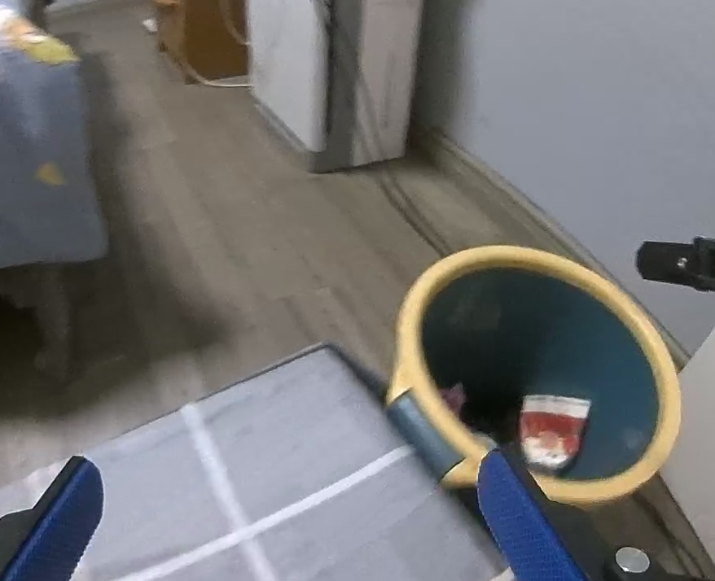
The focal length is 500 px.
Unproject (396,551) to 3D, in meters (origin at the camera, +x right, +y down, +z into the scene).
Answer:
(0.030, 0.168, 0.294)

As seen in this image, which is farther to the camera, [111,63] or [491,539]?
[111,63]

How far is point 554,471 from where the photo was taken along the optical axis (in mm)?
509

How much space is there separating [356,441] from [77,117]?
45.3cm

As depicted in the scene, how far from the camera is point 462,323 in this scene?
0.49 m

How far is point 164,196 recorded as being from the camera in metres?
0.94

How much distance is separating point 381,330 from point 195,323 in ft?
0.91

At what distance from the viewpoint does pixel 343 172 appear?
1055 millimetres

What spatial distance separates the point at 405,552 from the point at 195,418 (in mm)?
179

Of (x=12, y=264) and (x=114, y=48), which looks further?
(x=114, y=48)

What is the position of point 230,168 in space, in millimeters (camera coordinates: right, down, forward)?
(-269, -265, 1034)

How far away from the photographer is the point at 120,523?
284 millimetres

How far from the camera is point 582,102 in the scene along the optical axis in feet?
2.36

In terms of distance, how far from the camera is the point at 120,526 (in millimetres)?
282

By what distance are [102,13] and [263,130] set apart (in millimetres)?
1991

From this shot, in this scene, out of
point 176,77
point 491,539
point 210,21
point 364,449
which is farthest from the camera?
point 176,77

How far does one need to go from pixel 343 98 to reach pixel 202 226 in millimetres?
373

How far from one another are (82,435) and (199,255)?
1.229ft

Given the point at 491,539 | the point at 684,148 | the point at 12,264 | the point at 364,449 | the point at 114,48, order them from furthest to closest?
the point at 114,48, the point at 684,148, the point at 12,264, the point at 364,449, the point at 491,539

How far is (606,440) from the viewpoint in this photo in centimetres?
45.6

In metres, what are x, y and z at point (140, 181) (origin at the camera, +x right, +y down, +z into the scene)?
(-0.454, -0.238, 0.977)

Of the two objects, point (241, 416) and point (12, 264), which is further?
point (12, 264)

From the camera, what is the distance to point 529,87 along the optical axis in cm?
80.8
